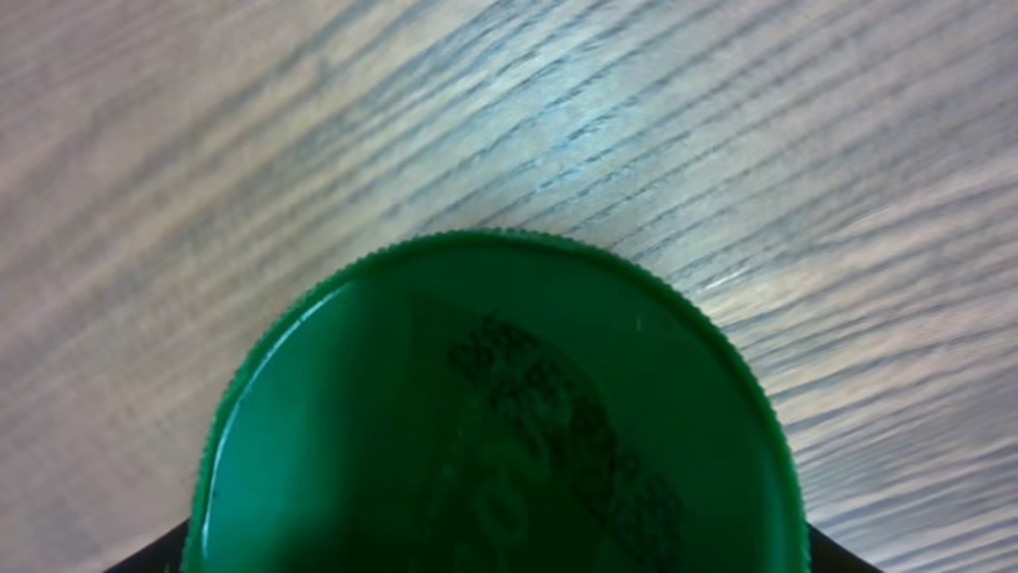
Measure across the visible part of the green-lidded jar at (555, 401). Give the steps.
Physical span: about 6.2 cm
Edges: (221, 401), (765, 401)
Span in the image = 765 - 221 = 544 px
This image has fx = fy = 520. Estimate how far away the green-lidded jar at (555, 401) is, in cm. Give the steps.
Distance from the camera = focal length * physical span / span in the image = 520 * 6.2 / 544 = 5.9 cm
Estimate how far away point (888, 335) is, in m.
0.140
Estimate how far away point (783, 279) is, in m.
0.140
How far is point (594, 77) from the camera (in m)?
0.140
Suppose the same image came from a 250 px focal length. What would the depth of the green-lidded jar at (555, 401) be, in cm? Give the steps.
Distance from the camera = focal length * physical span / span in the image = 250 * 6.2 / 544 = 2.8 cm
